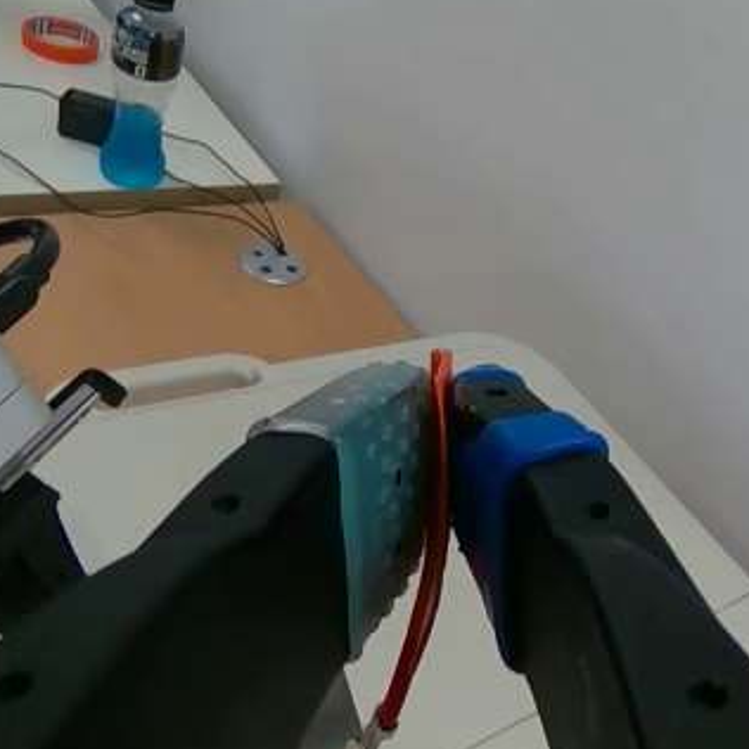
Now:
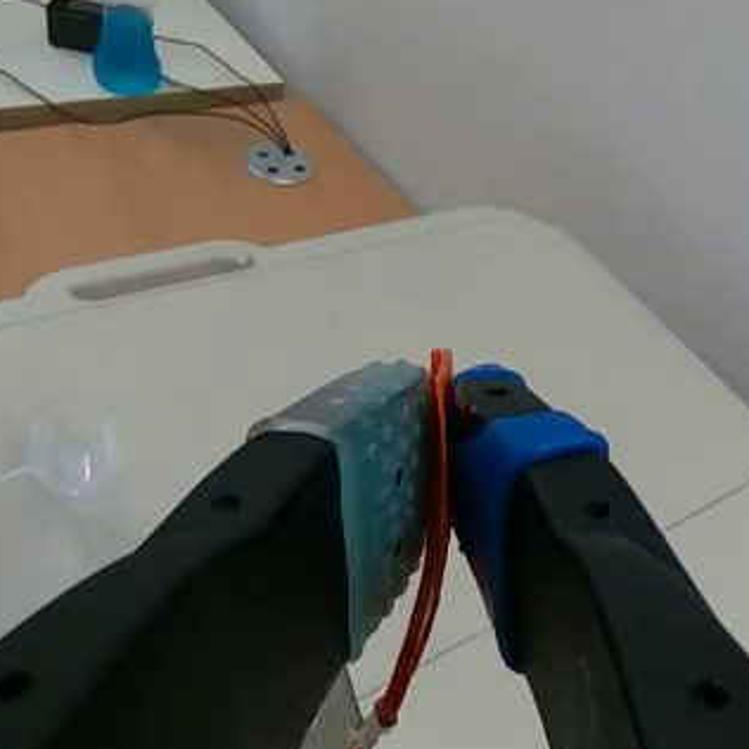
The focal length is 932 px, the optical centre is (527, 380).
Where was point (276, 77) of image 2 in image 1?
[273, 178]
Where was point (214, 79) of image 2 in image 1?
[215, 177]
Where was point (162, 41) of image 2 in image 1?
[169, 138]
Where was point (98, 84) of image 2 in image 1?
[103, 176]
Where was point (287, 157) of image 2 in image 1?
[281, 257]
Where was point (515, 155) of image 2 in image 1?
[501, 275]
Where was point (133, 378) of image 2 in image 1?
[145, 488]
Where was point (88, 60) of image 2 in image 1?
[96, 152]
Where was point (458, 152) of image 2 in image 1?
[446, 267]
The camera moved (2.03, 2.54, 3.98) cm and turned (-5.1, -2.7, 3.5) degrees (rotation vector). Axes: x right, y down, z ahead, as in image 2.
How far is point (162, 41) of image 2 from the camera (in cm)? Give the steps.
Same point in image 1: (169, 138)
Lens distortion: small
With the camera's turn undone = (169, 138) rotated by (5.1, 2.7, -3.5) degrees = (193, 74)
Parallax in y = 74 - 41 = 33 px
Pixels from centre = 74 - 380 = -306 px
Depth = (focal length · move down - pixels from centre · move ahead) / parallax = (932 · 2.54 - (-306) · 3.98) / 33 = (2367.28 - (-1217.88)) / 33 = 3585.16 / 33 = 108.6 cm
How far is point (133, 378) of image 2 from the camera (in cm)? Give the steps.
Same point in image 1: (145, 488)
Lens distortion: small
With the camera's turn undone = (145, 488) rotated by (5.1, 2.7, -3.5) degrees = (202, 425)
Parallax in x = 202 - 133 = 69 px
Pixels from centre = 202 - 527 = -325 px
Depth = (focal length · move right - pixels from centre · move ahead) / parallax = (932 · 2.03 - (-325) · 3.98) / 69 = (1891.96 - (-1293.5)) / 69 = 3185.46 / 69 = 46.2 cm
